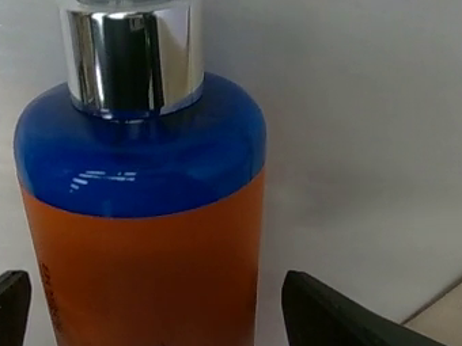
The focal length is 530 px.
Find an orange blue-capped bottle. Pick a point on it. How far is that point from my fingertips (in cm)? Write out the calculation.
Where the fingertips would meet: pixel (152, 281), depth ≈ 14.9 cm
Orange blue-capped bottle: pixel (140, 155), depth ≈ 9.5 cm
Forward = object depth − fingertip depth = 9.5 − 14.9 = -5.4 cm
Right of the fingertips ≈ -0.2 cm
Down from the fingertips ≈ -2.9 cm
Distance = √(forward² + right² + down²) = √((-5.4)² + (-0.2)² + (-2.9)²) = 6.1 cm
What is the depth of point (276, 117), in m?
0.143
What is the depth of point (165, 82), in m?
0.098
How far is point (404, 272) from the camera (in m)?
0.172
